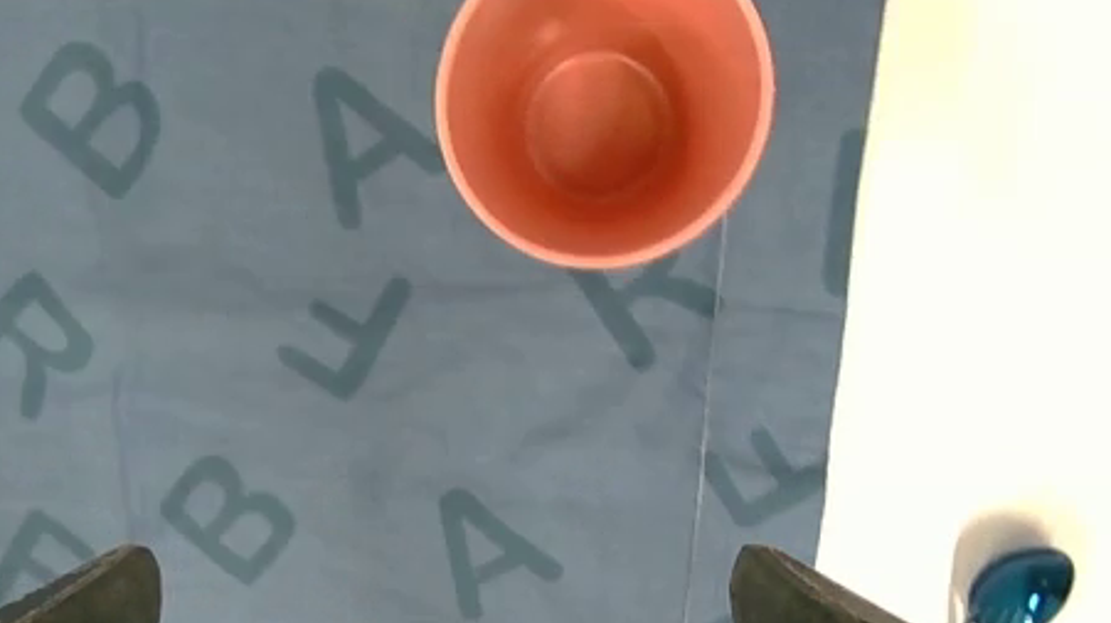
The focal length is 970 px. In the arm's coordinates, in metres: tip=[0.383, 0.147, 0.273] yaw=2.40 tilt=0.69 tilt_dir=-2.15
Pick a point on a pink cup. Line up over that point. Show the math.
Pink cup: at (604, 92)
Going straight down, the gripper lands at: (527, 358)
Gap right in the picture ≈ 0.027 m
Gap up in the picture ≈ 0.104 m
Picture right, in the arm's axes = (cos(yaw), sin(yaw)) = (cos(2.40), sin(2.40)) = (-0.737, 0.675)
Picture up, in the arm's axes = (-sin(yaw), cos(yaw)) = (-0.675, -0.737)
Move = gap right × picture right + gap up × picture up = 0.027 × (-0.737, 0.675) + 0.104 × (-0.675, -0.737) = (-0.090, -0.058) m
Target = tip + move = (0.383, 0.147) + (-0.090, -0.058) = (0.293, 0.089) m
Distance to move = √((-0.090)² + (-0.058)²) = 0.107 m
Lined up before moving (within 0.02 m)? 0.107 ≥ 0.02, so no
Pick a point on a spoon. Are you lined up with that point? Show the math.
Spoon: at (1008, 594)
Going straight down, the gripper lands at: (527, 358)
Gap right in the picture ≈ 0.192 m
Gap up in the picture ≈ -0.086 m
Picture right, in the arm's axes = (cos(yaw), sin(yaw)) = (cos(2.40), sin(2.40)) = (-0.737, 0.675)
Picture up, in the arm's axes = (-sin(yaw), cos(yaw)) = (-0.675, -0.737)
Move = gap right × picture right + gap up × picture up = 0.192 × (-0.737, 0.675) + (-0.086) × (-0.675, -0.737) = (-0.083, 0.193) m
Target = tip + move = (0.383, 0.147) + (-0.083, 0.193) = (0.300, 0.340) m
Distance to move = √((-0.083)² + 0.193²) = 0.210 m
Lined up (within 0.02 m)? 0.210 ≥ 0.02, so no
